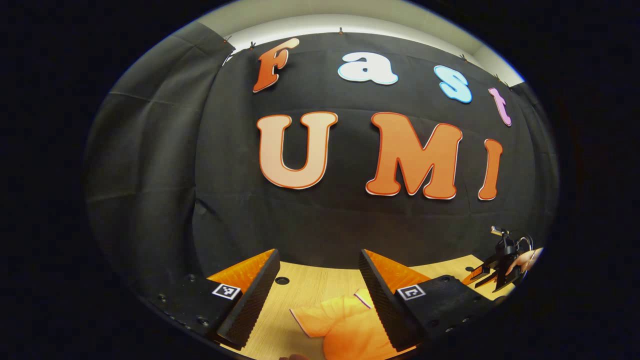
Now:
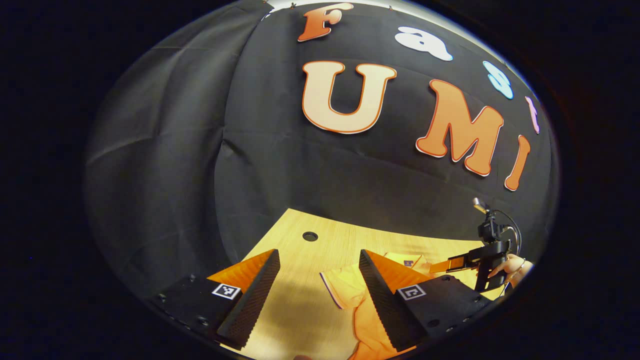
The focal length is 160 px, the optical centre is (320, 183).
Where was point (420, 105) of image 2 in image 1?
[365, 145]
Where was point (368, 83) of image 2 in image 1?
[312, 134]
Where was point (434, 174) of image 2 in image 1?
[392, 212]
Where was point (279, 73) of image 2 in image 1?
[237, 133]
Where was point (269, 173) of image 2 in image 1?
[239, 228]
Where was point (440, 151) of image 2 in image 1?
[393, 189]
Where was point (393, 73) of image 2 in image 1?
[334, 118]
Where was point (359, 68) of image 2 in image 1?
[303, 119]
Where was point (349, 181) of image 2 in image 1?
[311, 231]
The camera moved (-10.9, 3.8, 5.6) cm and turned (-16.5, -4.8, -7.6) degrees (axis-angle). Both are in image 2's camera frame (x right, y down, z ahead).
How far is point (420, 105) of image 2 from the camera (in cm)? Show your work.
Same point in image 1: (365, 145)
Lens distortion: too large to triangulate
Depth by eye ~ 39.5 cm
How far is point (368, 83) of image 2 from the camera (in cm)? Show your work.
Same point in image 1: (312, 134)
Lens distortion: too large to triangulate
Depth by eye ~ 43.0 cm
